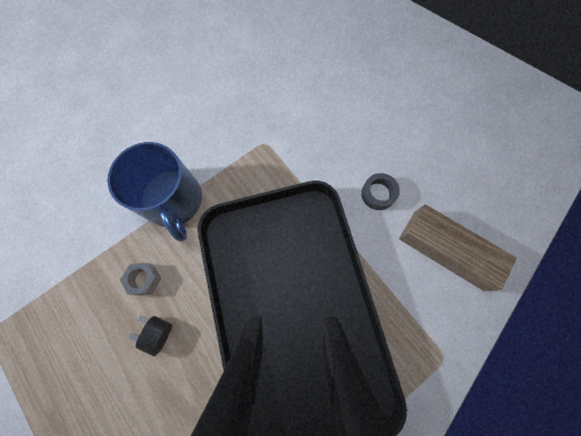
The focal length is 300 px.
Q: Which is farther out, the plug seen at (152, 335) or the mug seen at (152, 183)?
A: mug
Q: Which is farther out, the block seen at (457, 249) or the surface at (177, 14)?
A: surface at (177, 14)
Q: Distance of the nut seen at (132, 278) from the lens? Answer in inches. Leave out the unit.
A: 15.5
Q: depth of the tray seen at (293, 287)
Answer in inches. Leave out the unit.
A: 15.6
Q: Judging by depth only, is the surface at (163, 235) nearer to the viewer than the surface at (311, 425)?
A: no
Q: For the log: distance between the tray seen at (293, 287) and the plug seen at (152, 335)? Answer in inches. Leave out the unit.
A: 7.0
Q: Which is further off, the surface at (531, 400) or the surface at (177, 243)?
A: surface at (531, 400)
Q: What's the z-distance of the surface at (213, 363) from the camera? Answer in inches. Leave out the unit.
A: 14.8
